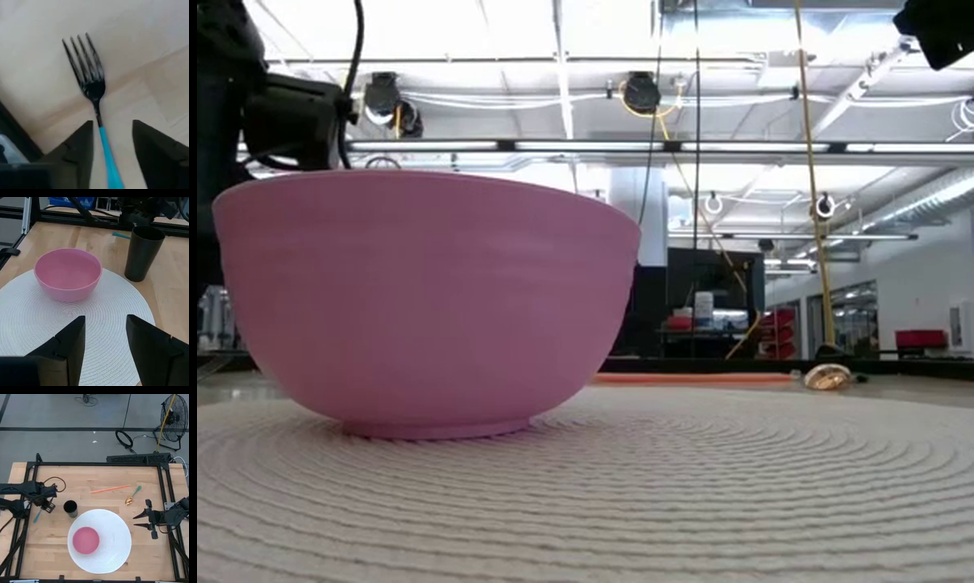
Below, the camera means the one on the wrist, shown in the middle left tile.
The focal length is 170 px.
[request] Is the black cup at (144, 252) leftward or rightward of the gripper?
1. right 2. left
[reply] 1
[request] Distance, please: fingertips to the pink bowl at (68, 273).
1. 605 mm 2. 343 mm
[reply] 2
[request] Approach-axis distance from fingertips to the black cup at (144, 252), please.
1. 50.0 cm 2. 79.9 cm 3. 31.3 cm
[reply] 3
